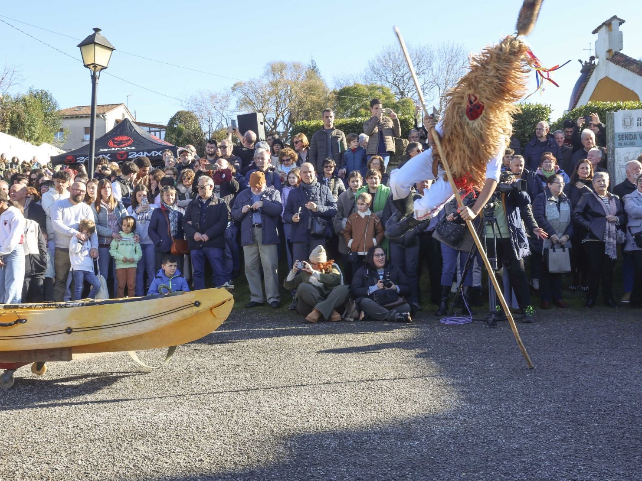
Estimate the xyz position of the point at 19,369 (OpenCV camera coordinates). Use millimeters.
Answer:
(-3257, 1398, 7734)

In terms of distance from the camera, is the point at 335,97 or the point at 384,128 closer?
the point at 384,128

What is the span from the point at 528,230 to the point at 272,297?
400cm

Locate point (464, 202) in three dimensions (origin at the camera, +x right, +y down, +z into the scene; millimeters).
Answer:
(1933, -516, 9700)

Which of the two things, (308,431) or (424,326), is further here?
(424,326)

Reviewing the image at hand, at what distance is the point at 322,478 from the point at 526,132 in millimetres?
14651

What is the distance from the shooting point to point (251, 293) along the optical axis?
1151 centimetres

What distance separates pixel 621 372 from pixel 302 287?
15.4 feet

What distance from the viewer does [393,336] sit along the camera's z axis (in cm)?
883

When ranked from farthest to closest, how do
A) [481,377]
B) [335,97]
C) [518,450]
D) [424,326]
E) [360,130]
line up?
[335,97]
[360,130]
[424,326]
[481,377]
[518,450]

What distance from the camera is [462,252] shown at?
1027 centimetres

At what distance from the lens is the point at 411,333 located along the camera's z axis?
8965 mm

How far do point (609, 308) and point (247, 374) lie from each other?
603 cm

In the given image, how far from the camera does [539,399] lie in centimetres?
580

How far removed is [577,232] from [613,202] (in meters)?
0.66

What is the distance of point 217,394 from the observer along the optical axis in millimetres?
6314

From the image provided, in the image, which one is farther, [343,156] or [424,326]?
[343,156]

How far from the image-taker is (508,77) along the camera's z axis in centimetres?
605

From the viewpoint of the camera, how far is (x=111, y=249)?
10958 millimetres

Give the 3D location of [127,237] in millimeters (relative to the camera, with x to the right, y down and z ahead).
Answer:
(-2957, -43, 10978)

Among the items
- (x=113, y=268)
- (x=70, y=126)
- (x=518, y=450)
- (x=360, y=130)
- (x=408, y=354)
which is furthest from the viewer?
(x=70, y=126)

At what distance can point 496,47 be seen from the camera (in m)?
6.09

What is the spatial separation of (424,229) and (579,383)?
15.1 ft
